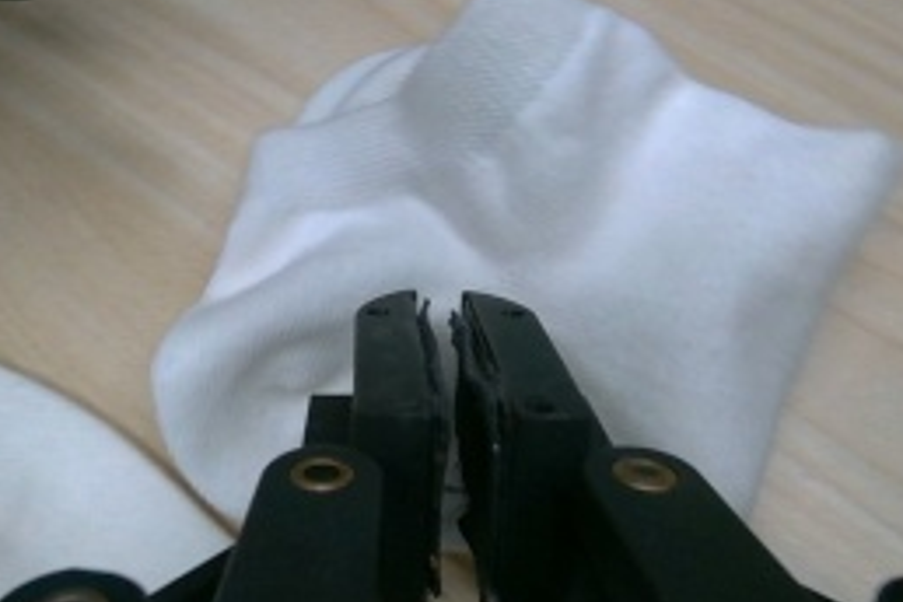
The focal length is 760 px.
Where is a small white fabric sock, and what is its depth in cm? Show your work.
Position in the image: (512, 162)
Opposite edges: (248, 173), (772, 426)
Span in the image = sqrt((772 - 248)^2 + (426 - 173)^2) = 582 px
Physical span ≈ 7.7 cm
Distance from the camera = focal length * physical span / span in the image = 760 * 7.7 / 582 = 10.1 cm
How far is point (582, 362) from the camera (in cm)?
9.0
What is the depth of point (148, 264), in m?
0.130
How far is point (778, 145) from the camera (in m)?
0.094
